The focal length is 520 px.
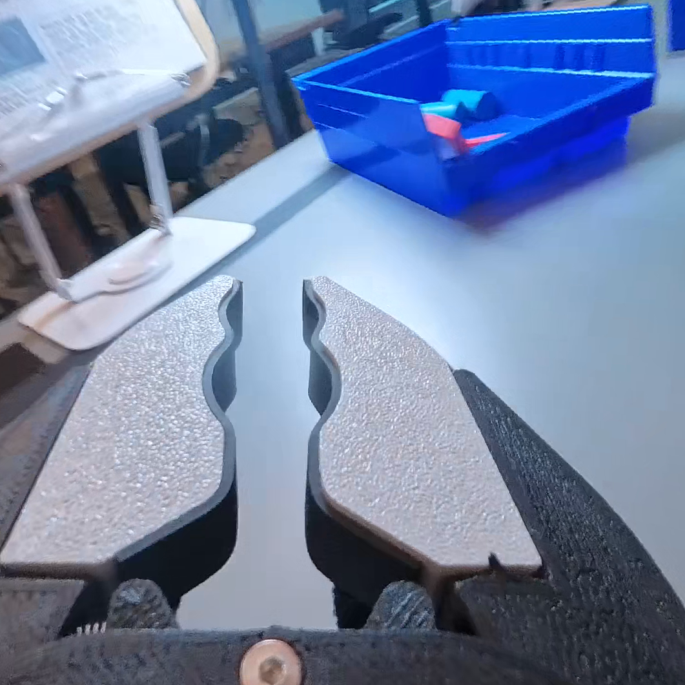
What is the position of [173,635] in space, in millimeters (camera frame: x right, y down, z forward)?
(-18, 29, 52)

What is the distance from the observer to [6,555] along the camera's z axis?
2.36 inches

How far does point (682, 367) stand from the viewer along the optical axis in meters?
0.277

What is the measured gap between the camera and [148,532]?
0.065 m

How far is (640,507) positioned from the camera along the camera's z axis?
0.226m

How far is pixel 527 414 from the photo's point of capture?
0.274 m

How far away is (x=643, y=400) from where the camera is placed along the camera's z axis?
0.877 feet

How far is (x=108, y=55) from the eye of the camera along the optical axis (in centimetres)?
41.3

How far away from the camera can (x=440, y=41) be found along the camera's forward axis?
0.653m

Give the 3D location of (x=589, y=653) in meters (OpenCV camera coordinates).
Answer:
(0.025, 0.033, 0.061)

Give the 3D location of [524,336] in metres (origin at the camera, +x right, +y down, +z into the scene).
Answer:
(0.101, -0.005, 0.320)

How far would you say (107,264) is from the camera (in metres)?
0.548
